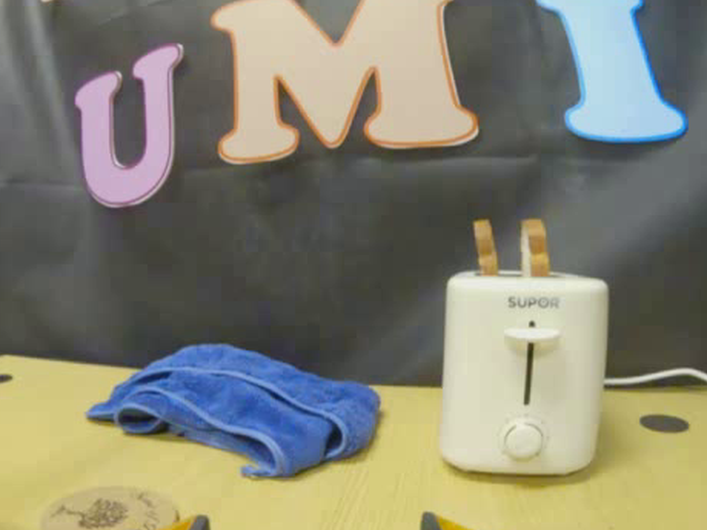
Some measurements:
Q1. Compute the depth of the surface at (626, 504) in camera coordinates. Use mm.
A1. 285 mm.

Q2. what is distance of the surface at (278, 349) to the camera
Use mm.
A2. 719 mm.

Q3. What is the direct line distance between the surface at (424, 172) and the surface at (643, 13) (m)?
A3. 0.465 m.

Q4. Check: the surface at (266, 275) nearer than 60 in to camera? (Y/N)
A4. Y.

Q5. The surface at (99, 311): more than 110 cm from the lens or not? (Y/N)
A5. N.

